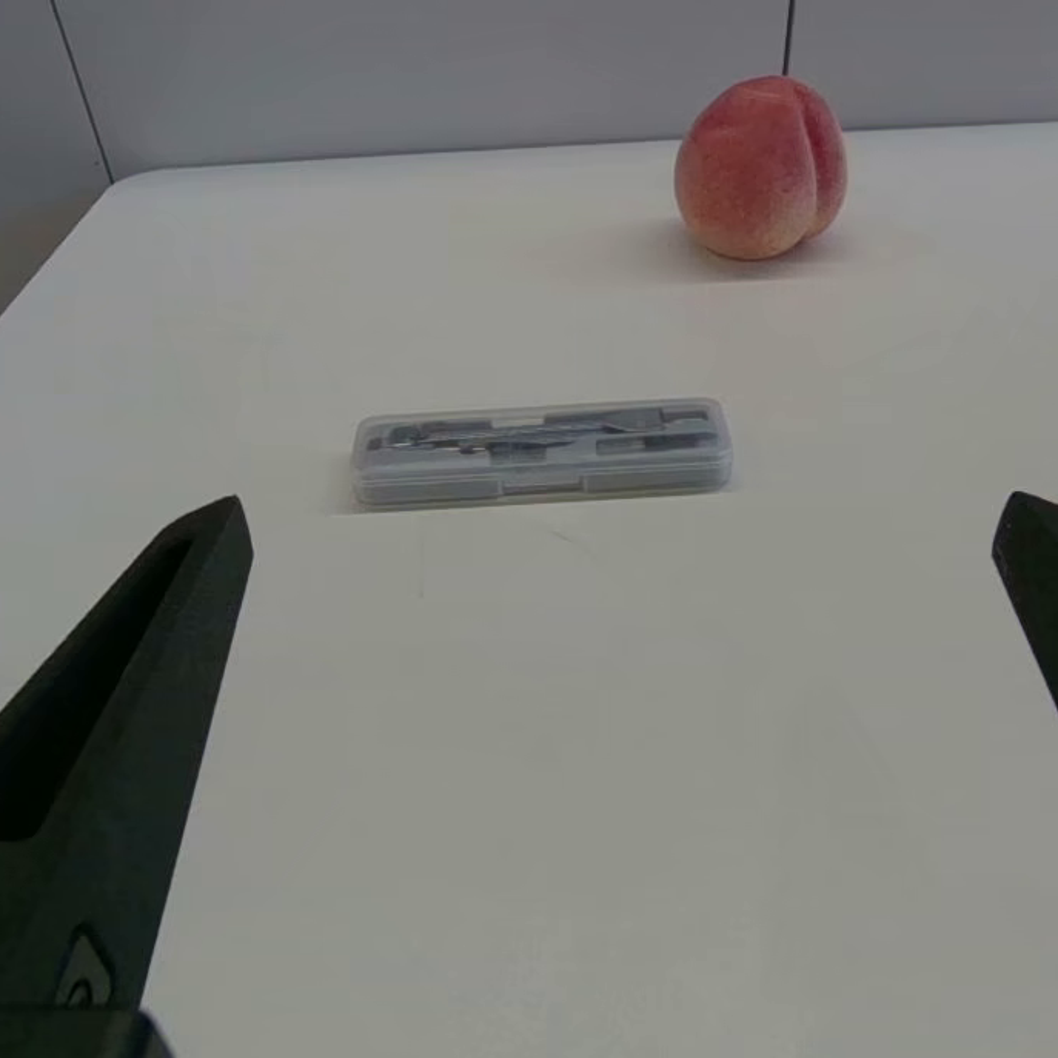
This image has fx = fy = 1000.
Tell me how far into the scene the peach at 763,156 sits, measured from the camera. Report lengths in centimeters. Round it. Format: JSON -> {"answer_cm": 42}
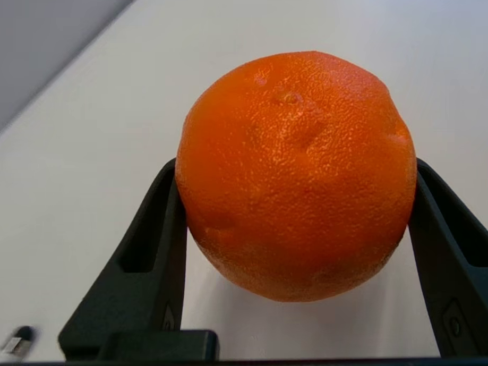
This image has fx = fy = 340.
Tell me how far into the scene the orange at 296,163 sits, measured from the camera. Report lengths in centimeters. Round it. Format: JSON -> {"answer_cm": 8}
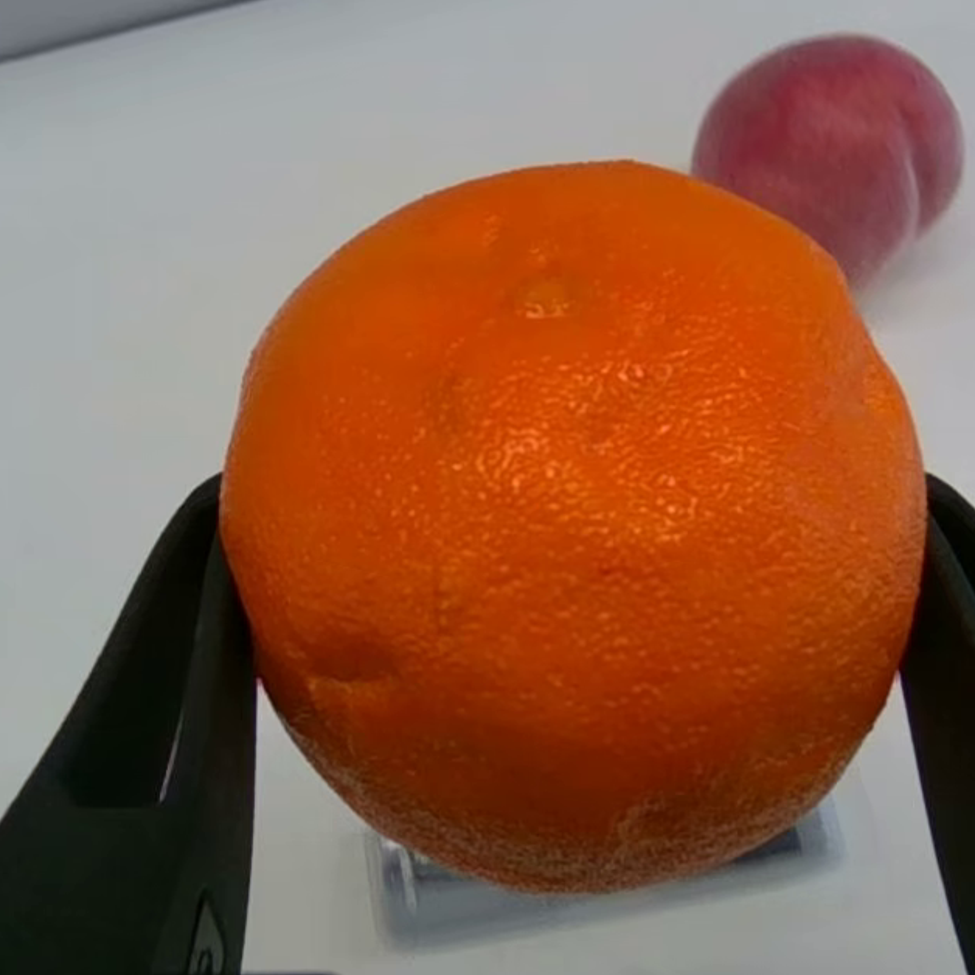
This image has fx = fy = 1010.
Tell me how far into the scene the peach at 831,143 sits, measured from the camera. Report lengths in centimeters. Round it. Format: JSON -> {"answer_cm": 26}
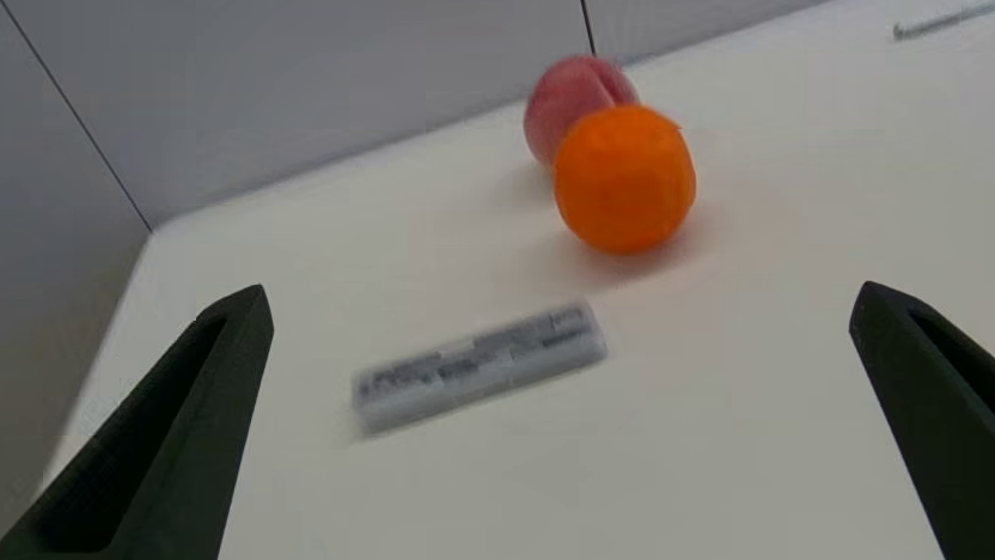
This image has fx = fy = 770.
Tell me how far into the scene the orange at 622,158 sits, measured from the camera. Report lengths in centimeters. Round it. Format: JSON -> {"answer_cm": 39}
